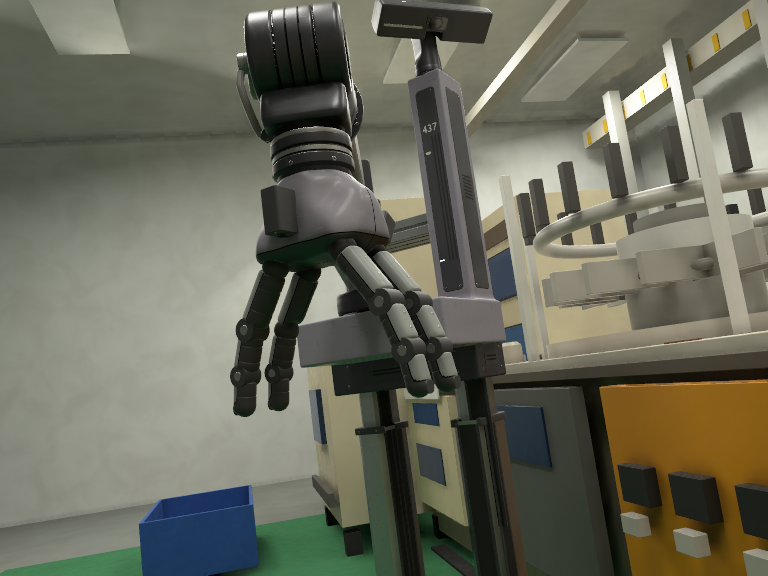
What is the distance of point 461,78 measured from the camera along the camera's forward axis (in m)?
6.228

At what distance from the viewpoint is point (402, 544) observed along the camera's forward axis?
146.6cm

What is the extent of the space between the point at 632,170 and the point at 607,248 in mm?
4226

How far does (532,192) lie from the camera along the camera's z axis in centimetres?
218.0

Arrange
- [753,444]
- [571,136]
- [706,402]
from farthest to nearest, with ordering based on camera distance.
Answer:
[571,136], [706,402], [753,444]

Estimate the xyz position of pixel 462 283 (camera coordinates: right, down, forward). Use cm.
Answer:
(16.1, -0.9, 133.0)

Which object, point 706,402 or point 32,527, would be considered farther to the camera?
point 32,527

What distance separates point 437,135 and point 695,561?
999 mm

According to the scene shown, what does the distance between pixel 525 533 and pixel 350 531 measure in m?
1.449

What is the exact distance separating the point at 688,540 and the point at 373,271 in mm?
1080

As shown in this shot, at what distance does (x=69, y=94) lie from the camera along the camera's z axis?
18.180 feet

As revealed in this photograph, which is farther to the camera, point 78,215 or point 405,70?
point 78,215

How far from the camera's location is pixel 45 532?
17.144 feet

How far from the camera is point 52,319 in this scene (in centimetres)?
614.4

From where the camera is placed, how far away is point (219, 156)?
265.22 inches

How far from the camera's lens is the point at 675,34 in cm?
591.1

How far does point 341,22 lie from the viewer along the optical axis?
0.457 metres

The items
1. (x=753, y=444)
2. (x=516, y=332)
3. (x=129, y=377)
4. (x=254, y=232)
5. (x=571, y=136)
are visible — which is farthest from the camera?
(x=571, y=136)

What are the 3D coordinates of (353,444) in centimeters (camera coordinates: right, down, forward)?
(-15.7, 80.5, 333.2)

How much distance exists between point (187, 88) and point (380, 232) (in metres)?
5.801

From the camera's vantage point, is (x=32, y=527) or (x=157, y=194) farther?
(x=157, y=194)

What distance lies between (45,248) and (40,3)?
8.966 feet

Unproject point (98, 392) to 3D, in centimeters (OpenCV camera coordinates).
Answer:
(-269.9, 98.8, 612.3)
